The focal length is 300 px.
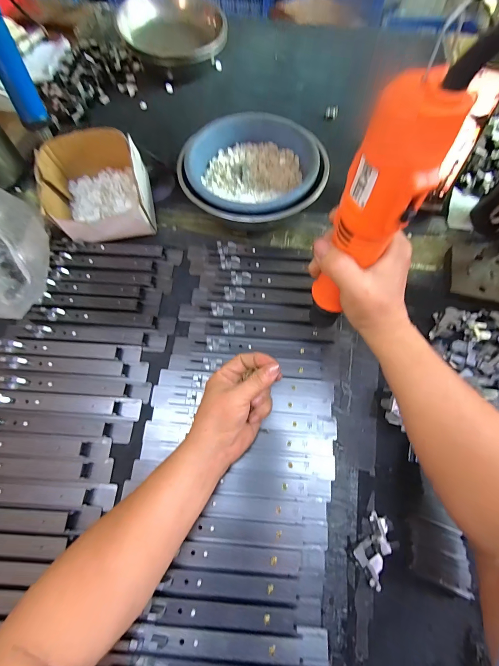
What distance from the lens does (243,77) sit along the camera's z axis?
25.28 inches

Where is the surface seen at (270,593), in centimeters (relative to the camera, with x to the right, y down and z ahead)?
(1.9, 24.0, 27.7)

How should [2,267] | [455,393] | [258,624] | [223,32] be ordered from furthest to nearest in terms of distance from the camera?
[223,32] → [2,267] → [258,624] → [455,393]

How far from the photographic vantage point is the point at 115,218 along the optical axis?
1.368ft

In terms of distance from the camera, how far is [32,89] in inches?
17.99

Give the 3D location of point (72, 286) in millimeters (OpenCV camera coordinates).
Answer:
(-248, -65, 423)

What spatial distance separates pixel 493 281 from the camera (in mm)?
422

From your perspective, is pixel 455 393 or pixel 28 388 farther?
pixel 28 388

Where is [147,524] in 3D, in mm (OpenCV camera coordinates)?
(-84, 158, 249)

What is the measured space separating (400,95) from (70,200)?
1.643ft

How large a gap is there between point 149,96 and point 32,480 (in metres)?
0.712

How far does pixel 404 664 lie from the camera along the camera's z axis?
270mm

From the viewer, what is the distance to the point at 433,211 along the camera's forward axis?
1.573 feet

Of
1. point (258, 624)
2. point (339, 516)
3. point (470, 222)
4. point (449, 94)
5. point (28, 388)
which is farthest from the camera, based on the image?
point (470, 222)

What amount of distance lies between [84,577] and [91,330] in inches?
10.66

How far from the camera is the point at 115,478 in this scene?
0.336 meters

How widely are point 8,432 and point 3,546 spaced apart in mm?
112

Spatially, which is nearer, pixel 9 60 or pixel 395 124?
pixel 395 124

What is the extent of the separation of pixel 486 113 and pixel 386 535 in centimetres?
53.0

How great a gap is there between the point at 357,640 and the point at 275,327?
1.051 ft

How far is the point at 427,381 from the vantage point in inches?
9.53

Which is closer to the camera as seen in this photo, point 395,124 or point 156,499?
point 395,124

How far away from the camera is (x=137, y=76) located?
2.103 ft
